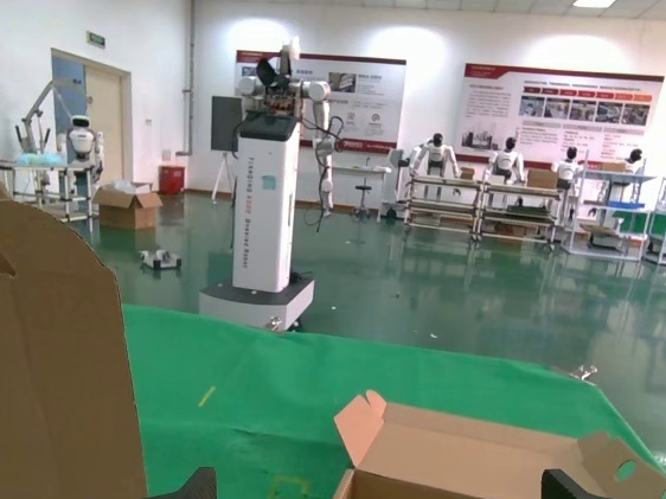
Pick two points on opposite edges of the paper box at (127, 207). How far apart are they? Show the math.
Real span ~ 35.5 cm
Edge pixels: (124, 228), (129, 194)
Span in pixels = sqrt((129 - 124)**2 + (228 - 194)**2) = 34 px
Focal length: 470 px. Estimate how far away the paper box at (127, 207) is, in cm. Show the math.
Depth = focal length * real span / span in pixels = 470 * 35.5 / 34 = 490.7 cm
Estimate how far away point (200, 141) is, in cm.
676.2
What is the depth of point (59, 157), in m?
4.48
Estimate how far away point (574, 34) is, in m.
5.79
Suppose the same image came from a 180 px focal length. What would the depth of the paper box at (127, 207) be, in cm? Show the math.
Depth = focal length * real span / span in pixels = 180 * 35.5 / 34 = 187.9 cm
